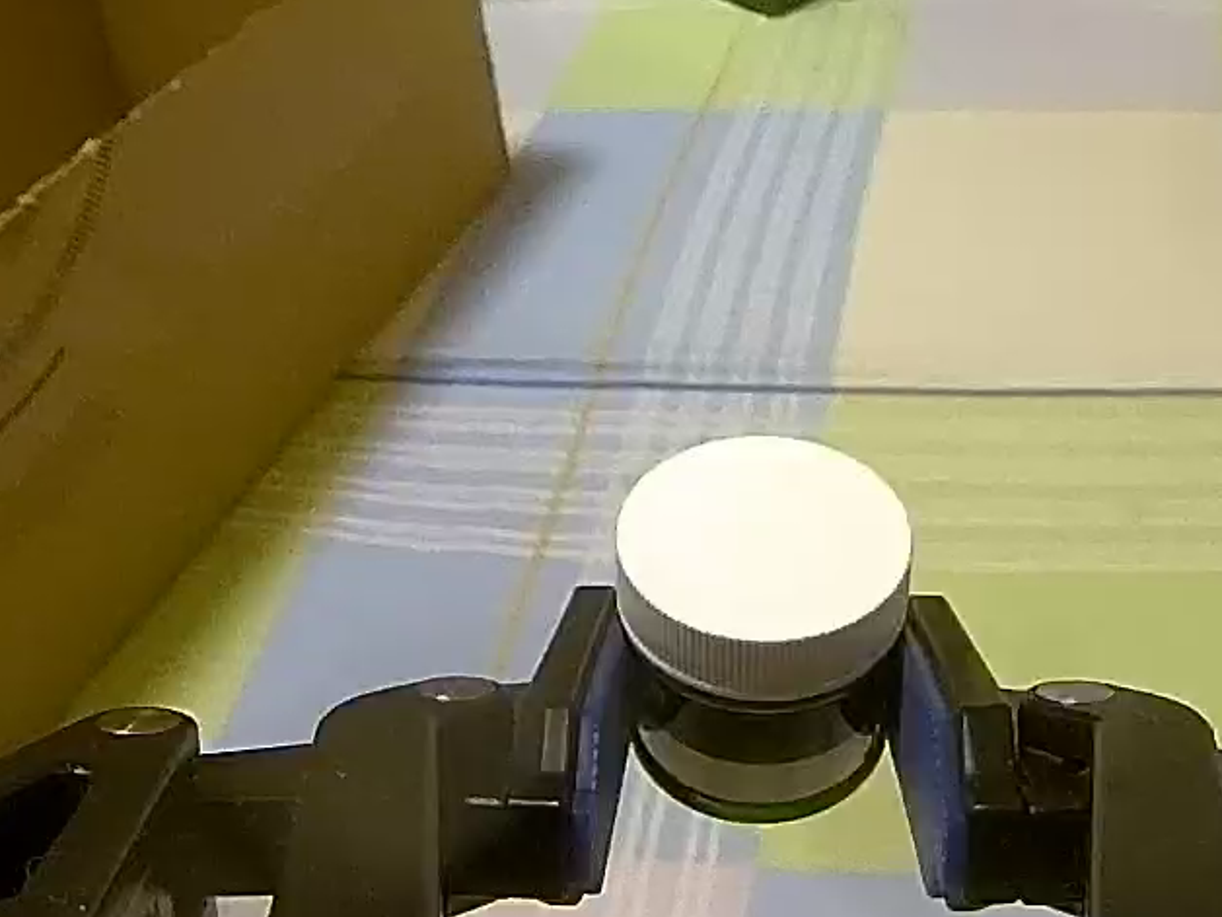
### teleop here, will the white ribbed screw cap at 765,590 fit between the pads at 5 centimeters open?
yes

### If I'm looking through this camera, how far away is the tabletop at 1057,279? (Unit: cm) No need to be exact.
49

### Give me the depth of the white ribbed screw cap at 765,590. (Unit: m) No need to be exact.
0.13

